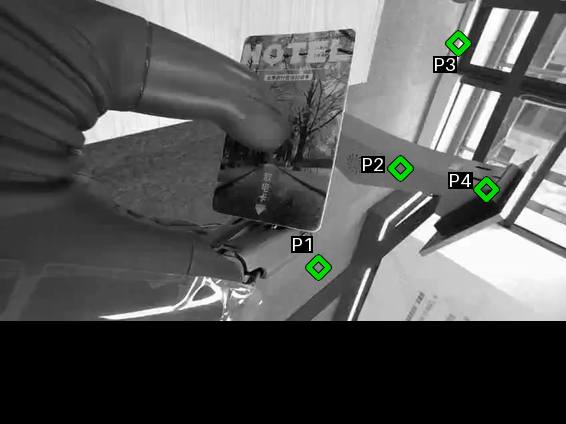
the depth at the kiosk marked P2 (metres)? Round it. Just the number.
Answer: 1.1
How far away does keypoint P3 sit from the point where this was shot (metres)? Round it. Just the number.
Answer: 2.7
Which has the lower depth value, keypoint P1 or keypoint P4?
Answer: keypoint P4
